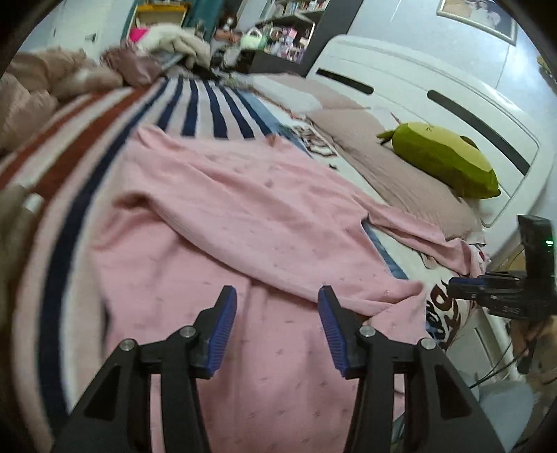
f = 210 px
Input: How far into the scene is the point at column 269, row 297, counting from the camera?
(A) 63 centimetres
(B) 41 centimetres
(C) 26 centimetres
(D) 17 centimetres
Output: (D)
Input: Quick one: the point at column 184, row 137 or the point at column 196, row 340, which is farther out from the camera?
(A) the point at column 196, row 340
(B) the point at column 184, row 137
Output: (B)
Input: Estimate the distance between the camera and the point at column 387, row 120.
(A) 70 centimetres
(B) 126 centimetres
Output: (A)
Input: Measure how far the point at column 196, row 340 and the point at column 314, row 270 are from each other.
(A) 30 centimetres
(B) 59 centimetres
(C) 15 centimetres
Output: (C)
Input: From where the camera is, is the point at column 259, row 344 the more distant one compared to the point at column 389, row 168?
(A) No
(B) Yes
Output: (A)
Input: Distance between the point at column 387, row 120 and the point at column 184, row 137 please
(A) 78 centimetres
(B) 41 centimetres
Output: (A)
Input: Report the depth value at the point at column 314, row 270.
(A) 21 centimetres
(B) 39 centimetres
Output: (A)
